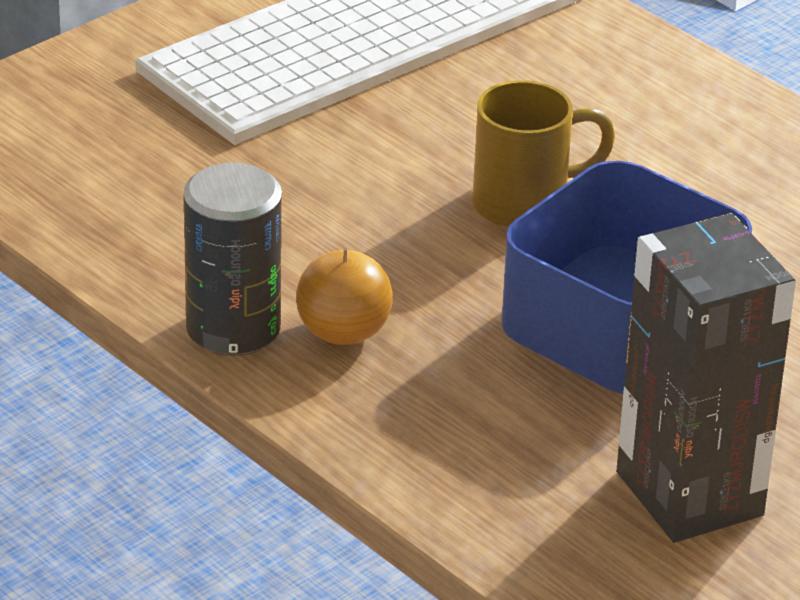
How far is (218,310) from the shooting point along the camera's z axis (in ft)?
6.667

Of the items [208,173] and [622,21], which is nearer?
[208,173]

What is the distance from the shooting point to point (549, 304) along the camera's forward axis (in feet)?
6.694

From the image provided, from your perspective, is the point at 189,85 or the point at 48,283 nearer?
the point at 48,283

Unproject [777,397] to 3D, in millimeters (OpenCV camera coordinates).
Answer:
(238, 62, 1879)

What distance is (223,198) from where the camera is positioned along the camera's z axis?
199.8cm

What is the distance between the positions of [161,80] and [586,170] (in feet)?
1.255

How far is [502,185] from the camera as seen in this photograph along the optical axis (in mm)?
2172

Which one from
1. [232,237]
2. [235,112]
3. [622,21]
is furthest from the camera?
[622,21]

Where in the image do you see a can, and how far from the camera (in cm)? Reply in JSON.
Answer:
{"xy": [232, 258], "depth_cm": 200.4}

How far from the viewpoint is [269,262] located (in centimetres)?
202.2

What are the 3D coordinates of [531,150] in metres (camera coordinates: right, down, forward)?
(0.095, -0.108, 2.149)

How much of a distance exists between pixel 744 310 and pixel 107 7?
85.24 inches

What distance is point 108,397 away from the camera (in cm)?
343.5

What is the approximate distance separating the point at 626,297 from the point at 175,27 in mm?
491

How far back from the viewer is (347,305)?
2.033m

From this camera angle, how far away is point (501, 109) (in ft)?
7.225

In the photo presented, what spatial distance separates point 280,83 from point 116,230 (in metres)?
0.211
